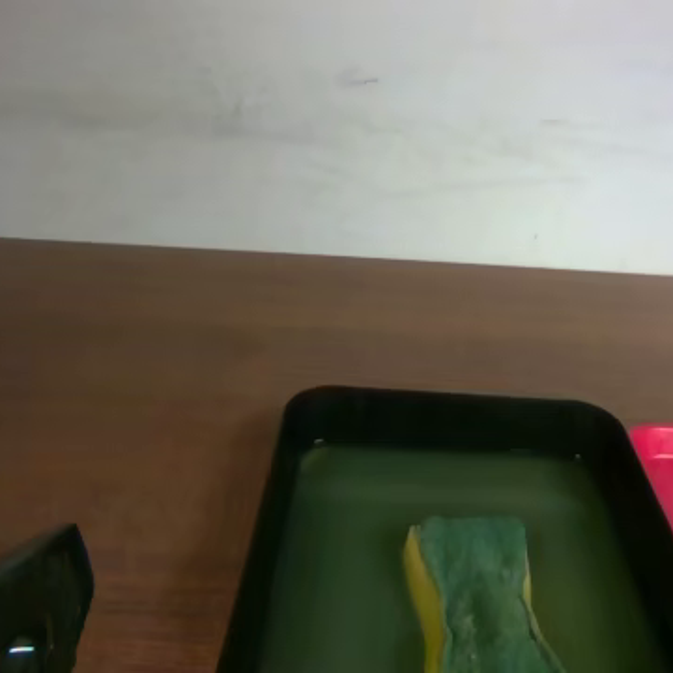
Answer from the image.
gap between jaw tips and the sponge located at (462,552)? 7.3 inches from the fingertips.
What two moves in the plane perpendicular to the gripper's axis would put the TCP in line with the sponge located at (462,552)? Move 1.2 inches to the right and 5.1 inches down.
